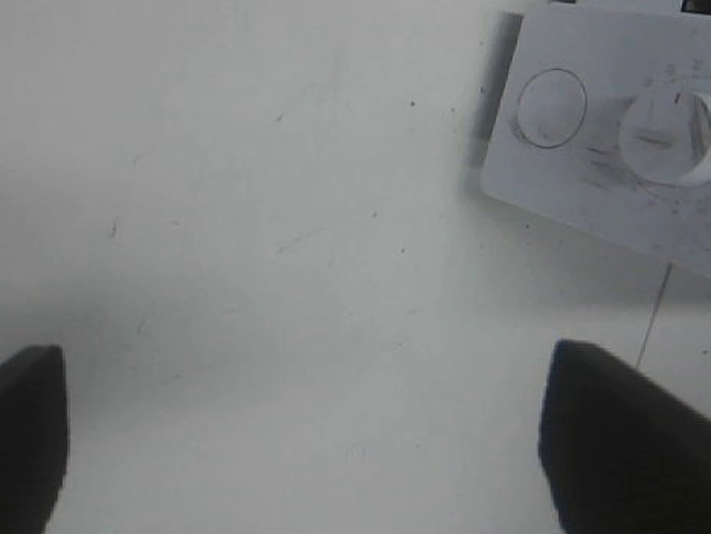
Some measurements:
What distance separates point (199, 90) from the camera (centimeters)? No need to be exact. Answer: 29cm
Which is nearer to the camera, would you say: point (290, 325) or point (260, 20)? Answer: point (260, 20)
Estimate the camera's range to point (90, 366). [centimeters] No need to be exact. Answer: 30cm
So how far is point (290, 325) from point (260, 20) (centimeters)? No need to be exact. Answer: 14cm
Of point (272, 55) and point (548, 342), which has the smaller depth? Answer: point (272, 55)
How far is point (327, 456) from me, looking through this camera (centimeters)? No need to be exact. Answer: 41cm
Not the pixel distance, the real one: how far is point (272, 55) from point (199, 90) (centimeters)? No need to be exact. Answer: 4cm
